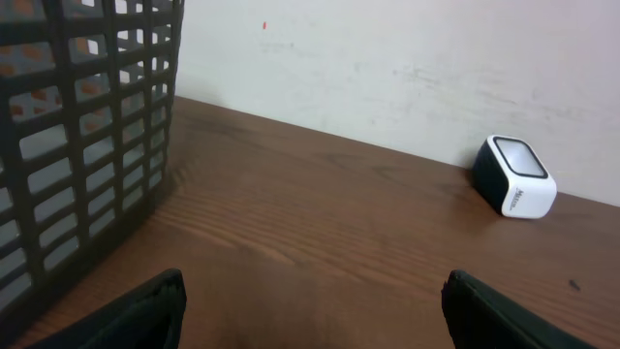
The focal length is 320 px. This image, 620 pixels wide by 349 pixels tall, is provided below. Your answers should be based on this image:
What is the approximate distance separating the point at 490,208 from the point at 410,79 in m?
0.253

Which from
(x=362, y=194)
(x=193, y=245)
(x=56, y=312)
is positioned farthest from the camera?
(x=362, y=194)

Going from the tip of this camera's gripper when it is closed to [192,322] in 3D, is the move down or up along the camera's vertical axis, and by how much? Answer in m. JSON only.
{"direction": "down", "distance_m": 0.084}

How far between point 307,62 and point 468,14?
270 millimetres

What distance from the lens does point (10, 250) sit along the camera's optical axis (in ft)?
0.572

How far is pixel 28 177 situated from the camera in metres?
0.173

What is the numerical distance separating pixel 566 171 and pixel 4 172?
2.508 feet

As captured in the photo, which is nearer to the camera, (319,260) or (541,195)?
(319,260)

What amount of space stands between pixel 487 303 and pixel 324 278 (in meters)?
0.255

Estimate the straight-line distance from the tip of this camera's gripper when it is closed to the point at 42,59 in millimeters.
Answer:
178

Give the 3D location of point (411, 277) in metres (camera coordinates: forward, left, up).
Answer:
(0.337, -0.106, -0.111)

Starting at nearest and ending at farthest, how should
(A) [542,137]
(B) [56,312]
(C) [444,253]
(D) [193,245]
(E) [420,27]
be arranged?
(B) [56,312], (D) [193,245], (C) [444,253], (E) [420,27], (A) [542,137]

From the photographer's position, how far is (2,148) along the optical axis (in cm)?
15.0

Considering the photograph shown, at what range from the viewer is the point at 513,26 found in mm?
487

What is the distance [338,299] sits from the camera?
296 mm

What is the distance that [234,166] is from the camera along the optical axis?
458mm

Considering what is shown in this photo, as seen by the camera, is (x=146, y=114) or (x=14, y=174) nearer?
(x=14, y=174)

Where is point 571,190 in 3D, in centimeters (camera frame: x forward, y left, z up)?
(60.5, -50.2, -3.1)

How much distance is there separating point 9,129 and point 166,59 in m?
0.133

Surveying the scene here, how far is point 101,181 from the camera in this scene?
0.752 ft

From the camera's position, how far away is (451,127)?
1.908 feet

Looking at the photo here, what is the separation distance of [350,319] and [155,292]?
0.234 m

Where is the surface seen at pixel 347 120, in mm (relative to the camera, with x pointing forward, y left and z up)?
(609, -67, 104)

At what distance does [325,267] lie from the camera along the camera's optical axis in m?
0.326

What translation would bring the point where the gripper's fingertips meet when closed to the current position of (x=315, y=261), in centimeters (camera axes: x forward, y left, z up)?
(23.6, -0.4, -5.7)

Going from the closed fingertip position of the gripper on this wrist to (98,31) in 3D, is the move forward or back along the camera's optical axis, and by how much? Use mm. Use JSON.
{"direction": "forward", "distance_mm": 86}
